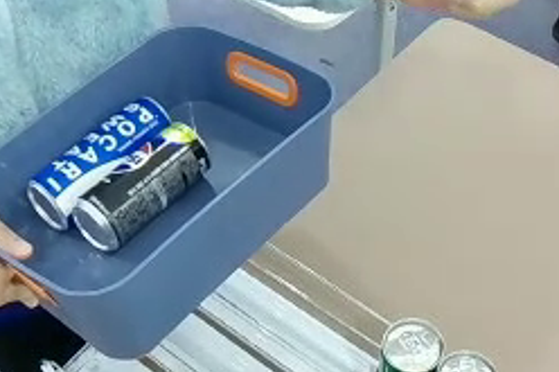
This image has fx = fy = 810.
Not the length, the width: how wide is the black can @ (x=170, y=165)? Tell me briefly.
About 2.0 inches across.
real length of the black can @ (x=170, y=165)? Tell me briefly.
Approximately 4.9 inches.
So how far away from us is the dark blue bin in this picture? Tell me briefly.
Maybe 28.2 inches.
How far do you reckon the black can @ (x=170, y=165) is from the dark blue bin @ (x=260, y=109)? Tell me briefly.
Somewhere around 4.7 inches.
